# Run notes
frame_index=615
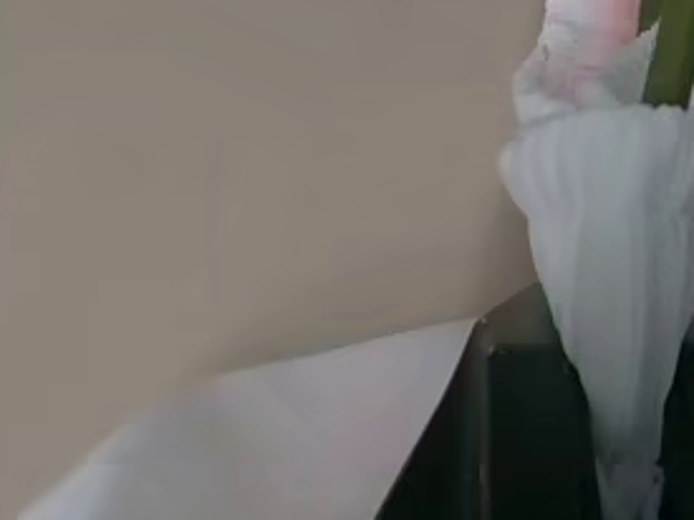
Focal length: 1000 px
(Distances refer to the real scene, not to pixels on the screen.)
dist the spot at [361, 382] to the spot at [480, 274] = 3.7cm.
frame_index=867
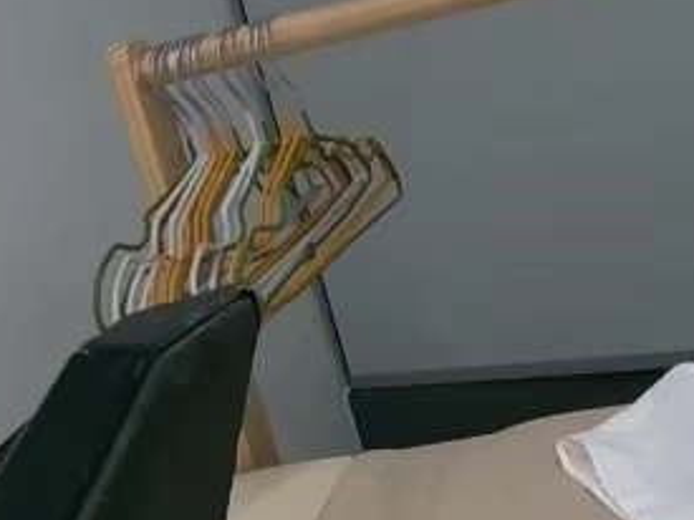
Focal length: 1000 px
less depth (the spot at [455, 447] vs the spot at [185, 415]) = The spot at [185, 415].
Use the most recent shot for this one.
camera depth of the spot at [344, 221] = 75.7cm.
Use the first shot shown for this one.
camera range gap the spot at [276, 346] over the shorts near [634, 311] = 17.5cm.
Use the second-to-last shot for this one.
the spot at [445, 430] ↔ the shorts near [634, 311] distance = 1.6cm.
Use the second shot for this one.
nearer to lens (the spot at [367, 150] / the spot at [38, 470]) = The spot at [38, 470].
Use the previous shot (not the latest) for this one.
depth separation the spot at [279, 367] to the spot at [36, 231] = 4.3cm.
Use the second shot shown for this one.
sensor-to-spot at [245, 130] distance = 73.5cm.
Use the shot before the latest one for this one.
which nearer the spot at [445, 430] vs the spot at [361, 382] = The spot at [445, 430].
